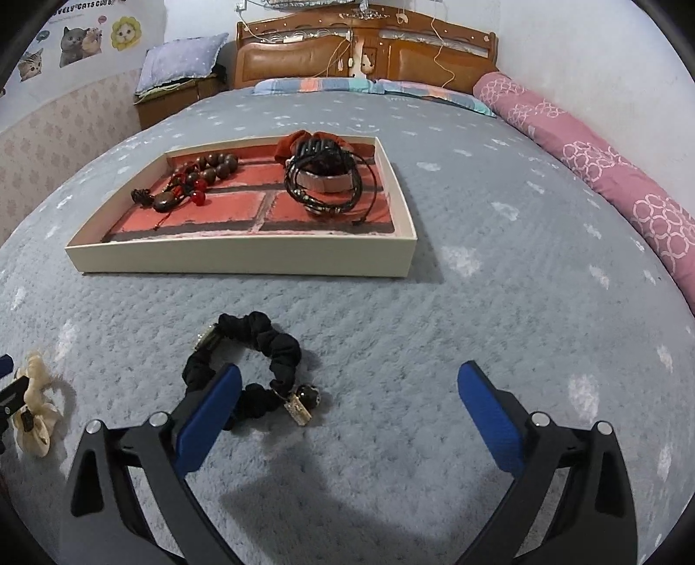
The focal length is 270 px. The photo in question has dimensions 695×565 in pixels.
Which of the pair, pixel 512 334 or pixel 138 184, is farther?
pixel 138 184

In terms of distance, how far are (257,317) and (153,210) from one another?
0.231 m

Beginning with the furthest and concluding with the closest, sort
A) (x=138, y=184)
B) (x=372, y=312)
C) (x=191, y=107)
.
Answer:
(x=191, y=107), (x=138, y=184), (x=372, y=312)

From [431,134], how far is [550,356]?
532mm

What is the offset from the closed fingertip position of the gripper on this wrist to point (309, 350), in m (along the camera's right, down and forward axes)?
(-0.023, 0.000, 0.017)

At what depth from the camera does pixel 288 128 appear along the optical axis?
47.5 centimetres

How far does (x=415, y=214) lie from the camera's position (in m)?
0.250

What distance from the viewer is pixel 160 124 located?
738mm

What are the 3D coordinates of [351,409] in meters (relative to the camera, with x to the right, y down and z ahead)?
(0.002, 0.062, 0.124)

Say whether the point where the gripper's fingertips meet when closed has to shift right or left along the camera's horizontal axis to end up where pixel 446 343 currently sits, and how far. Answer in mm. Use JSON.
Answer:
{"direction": "right", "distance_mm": 58}

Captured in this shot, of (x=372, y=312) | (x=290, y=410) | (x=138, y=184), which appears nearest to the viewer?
(x=290, y=410)

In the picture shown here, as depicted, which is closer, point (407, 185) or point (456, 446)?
point (456, 446)

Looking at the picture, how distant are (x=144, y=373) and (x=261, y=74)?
1884 millimetres

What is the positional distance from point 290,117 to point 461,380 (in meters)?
0.690

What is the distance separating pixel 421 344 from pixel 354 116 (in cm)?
65.3

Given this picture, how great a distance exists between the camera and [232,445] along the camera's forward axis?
4.12 inches

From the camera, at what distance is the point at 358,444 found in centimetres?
11.1

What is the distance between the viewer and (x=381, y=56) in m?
1.209

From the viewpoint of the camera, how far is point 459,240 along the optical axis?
224mm

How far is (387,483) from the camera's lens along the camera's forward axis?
0.098 metres

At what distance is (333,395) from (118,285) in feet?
0.661

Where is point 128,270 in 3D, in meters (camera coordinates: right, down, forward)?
(-0.189, -0.013, 0.172)

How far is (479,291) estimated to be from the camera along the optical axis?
18.1 cm

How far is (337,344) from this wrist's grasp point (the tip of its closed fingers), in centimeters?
2.2

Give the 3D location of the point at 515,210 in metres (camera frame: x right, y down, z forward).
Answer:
(0.209, -0.094, 0.279)

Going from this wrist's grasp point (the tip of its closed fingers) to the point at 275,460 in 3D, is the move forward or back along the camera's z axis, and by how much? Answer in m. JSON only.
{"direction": "back", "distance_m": 0.026}

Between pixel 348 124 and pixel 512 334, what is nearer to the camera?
pixel 512 334
